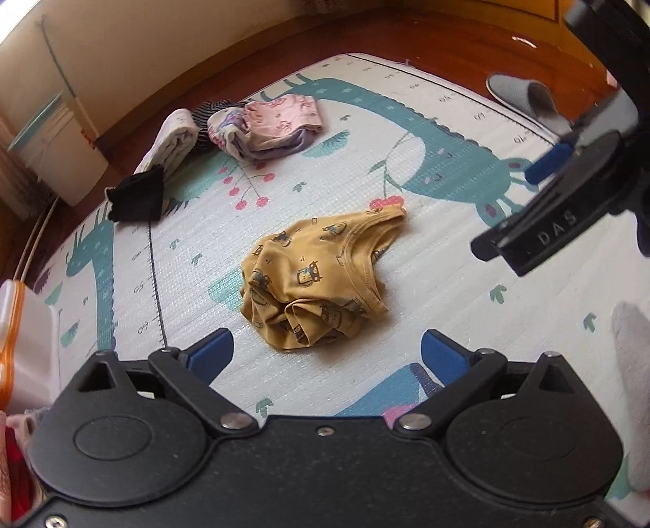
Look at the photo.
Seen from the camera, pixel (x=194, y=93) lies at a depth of 1146 millimetres.
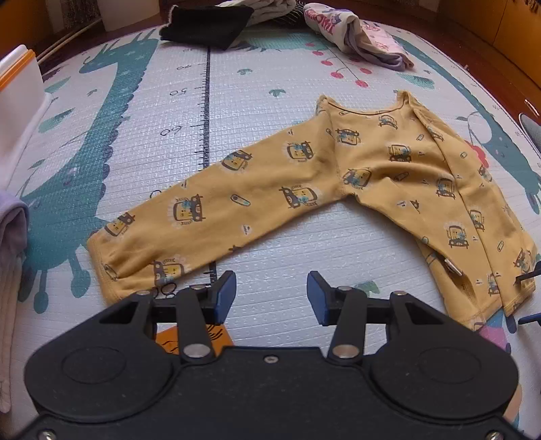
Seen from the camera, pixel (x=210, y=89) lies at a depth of 343 millimetres.
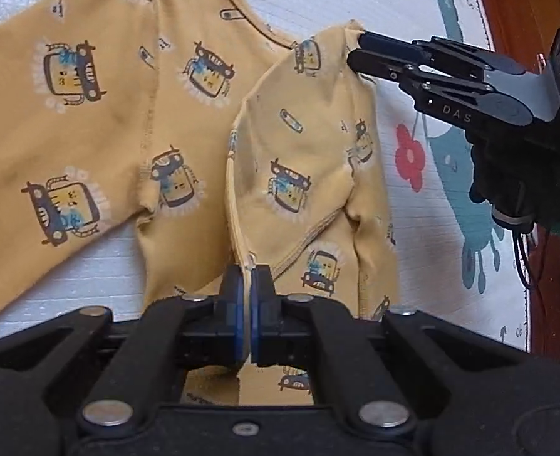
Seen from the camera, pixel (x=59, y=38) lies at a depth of 186 millimetres.
